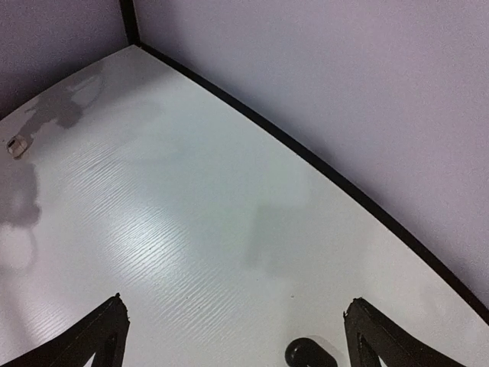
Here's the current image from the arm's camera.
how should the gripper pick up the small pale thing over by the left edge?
close the fingers gently on its opposite sides so it doesn't slip or get knocked away.
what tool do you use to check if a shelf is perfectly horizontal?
a spirit level
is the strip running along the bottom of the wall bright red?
no, it's black
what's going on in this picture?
a gripper with dark fingers is over a pale surface with a dark rounded object near the fingers, a small pale object off to the left, and plain walls behind.
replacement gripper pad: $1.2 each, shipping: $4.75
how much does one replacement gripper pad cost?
$1.2
What lateral offset do the fingertips have to make up to be aligned with the point at x=309, y=353? Give it in millimetres.
The lateral offset of the point at x=309, y=353 from the gripper fingertips is 77 mm right.
What is the remaining forward travel for the fingers to reach the point at x=309, y=353? Give it in millimetres.
The fingertips would come level with the point at x=309, y=353 after a forward move of 70 mm.
